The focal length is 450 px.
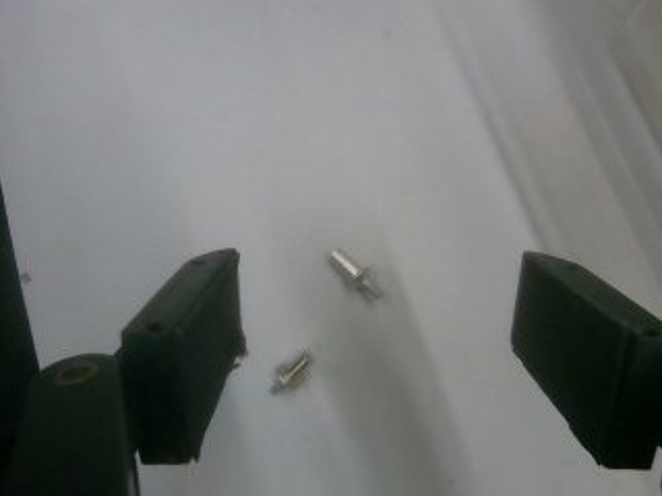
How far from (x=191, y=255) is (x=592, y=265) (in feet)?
0.453

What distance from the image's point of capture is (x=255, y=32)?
0.167 metres

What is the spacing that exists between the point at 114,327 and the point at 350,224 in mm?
83

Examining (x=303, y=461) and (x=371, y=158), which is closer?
(x=303, y=461)

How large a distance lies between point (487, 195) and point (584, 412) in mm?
96

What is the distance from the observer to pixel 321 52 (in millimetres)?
166

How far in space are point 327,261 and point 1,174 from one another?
11.3cm

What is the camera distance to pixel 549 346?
0.087m

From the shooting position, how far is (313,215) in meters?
0.154

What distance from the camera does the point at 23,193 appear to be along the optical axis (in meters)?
0.149

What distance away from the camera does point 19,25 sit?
16.2 cm

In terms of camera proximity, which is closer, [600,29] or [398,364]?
[398,364]

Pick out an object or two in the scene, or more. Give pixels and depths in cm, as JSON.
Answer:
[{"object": "white bench", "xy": [212, 125], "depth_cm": 15.8}]

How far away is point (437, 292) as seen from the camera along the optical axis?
0.151 meters

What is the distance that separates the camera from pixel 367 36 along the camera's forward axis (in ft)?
0.554

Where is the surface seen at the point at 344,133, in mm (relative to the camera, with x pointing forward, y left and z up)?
(160, -5, 41)

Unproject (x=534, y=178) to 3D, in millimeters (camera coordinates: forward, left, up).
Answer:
(161, -74, 25)
